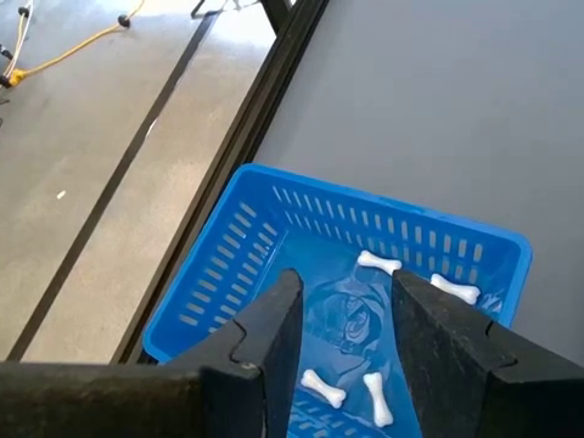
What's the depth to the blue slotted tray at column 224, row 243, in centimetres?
22 cm

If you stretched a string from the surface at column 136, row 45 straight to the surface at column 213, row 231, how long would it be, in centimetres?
218 cm

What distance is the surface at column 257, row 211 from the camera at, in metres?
0.24 m

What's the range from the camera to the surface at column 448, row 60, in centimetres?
28 cm

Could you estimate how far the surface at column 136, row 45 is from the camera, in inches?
80 in

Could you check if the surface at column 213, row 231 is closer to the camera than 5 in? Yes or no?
No

